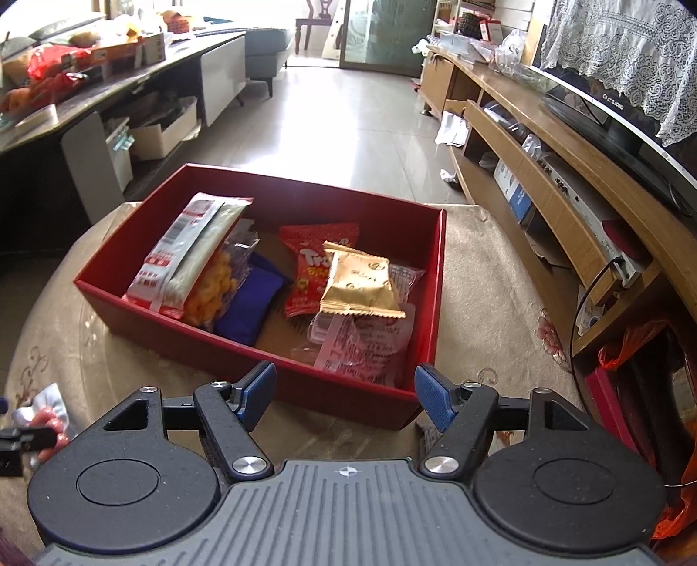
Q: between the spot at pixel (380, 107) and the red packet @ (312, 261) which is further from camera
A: spot at pixel (380, 107)
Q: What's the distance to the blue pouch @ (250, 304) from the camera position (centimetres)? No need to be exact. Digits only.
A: 26
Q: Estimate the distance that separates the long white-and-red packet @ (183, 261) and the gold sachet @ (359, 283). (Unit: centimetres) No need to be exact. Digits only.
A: 13
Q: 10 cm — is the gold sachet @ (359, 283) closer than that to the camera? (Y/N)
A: N
